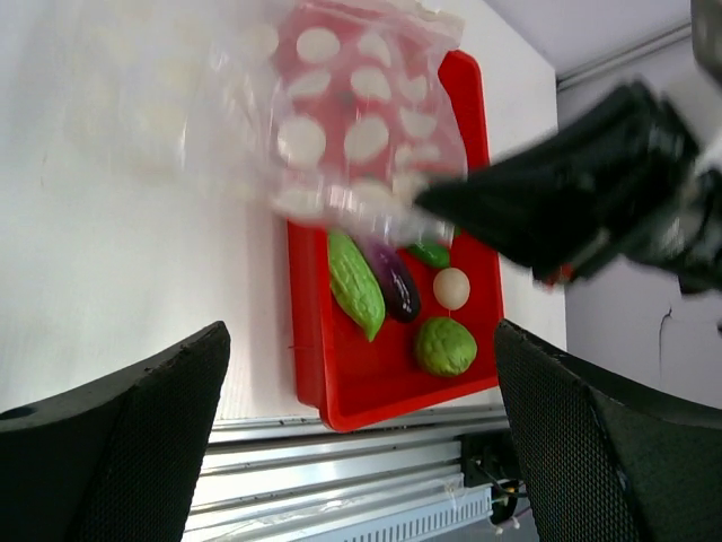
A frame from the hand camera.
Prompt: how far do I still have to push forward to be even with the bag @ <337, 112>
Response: 12.7 cm.

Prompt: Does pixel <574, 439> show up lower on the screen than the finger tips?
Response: Yes.

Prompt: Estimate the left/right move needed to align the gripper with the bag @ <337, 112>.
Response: 1.0 cm to the left.

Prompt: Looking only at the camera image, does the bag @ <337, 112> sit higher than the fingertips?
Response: Yes.

